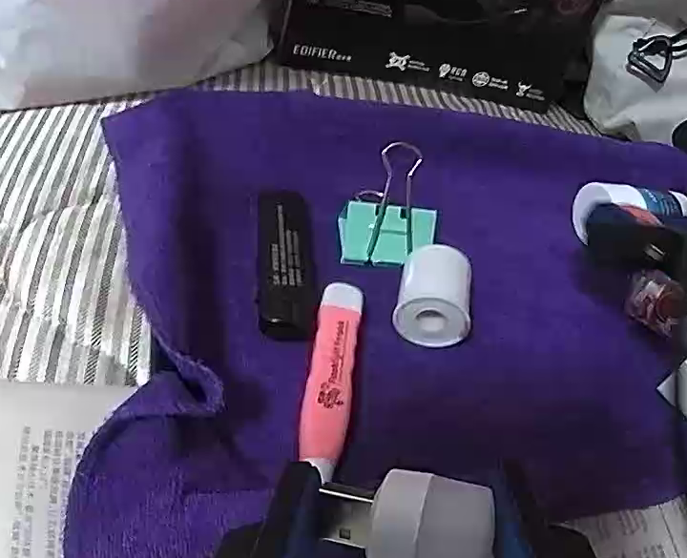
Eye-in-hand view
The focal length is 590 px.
The distance between the lens and the spot at (248, 0) is 32.2 cm.
In this image, the depth of the spot at (128, 26) is roughly 27.1 cm.
The spot at (128, 26) and the spot at (241, 204) are 11.9 cm apart.
From where the picture was taken, the spot at (241, 204) is about 26.5 cm away.
The camera's distance to the spot at (472, 381) comes out to 22.9 cm.
The range from the camera to the spot at (169, 90) is 33.3 cm.
In camera coordinates, the spot at (637, 81) has a depth of 38.4 cm.
The camera sees the spot at (289, 329) at a depth of 22.0 cm.
